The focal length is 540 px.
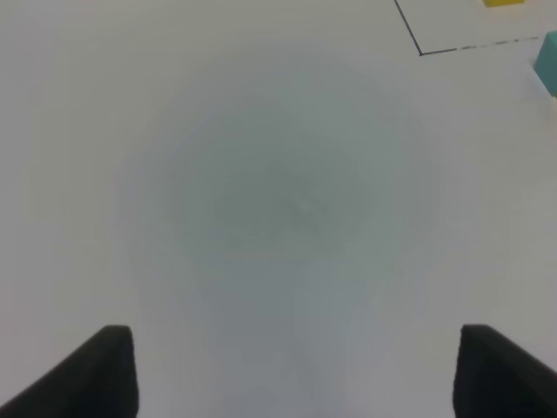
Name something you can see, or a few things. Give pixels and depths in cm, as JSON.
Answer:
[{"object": "teal cube", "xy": [552, 61], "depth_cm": 48.6}]

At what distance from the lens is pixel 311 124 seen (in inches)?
18.37

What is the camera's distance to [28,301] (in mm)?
370

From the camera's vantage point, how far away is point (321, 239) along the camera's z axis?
1.313ft

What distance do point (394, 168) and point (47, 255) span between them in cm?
27.2

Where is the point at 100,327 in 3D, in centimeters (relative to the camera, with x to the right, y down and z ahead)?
(-11.8, 7.8, 36.1)

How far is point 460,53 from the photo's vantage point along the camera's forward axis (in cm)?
51.9

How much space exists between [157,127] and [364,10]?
251 millimetres

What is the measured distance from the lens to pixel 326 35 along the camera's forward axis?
21.02 inches

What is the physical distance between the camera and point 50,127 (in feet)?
1.523

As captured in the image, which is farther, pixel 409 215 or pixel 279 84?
pixel 279 84

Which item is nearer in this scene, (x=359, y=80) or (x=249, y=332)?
(x=249, y=332)

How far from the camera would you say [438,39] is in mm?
531

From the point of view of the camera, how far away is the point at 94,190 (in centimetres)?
42.6

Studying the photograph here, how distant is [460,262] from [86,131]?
1.045 feet

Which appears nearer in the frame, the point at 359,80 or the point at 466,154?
the point at 466,154

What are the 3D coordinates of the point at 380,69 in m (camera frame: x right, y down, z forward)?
(0.096, -0.130, 0.506)

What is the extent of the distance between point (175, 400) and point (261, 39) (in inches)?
13.71
